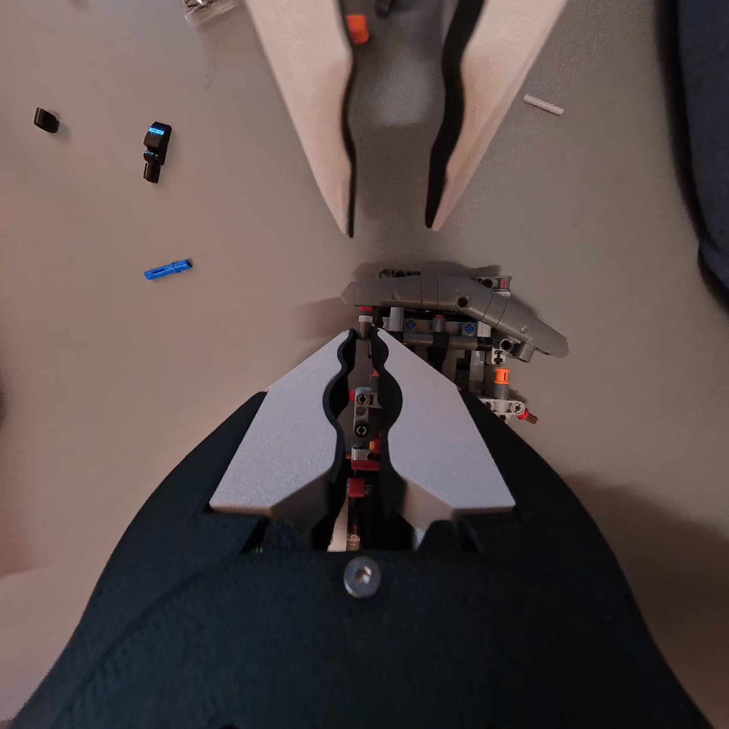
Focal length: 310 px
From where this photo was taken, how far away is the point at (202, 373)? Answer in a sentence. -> The range from the camera to the point at (202, 373) is 0.177m.
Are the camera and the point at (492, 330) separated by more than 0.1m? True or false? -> True.
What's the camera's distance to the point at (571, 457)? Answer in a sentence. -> Seen from the camera, the point at (571, 457) lies at a depth of 0.190m.
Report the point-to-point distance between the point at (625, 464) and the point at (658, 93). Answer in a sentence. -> A straight line from the point at (625, 464) to the point at (658, 93) would be 0.223m long.
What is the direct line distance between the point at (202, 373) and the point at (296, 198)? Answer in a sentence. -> The distance of the point at (202, 373) from the point at (296, 198) is about 0.114m.
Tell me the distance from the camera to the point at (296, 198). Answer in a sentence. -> The point at (296, 198) appears at a camera distance of 0.175m.
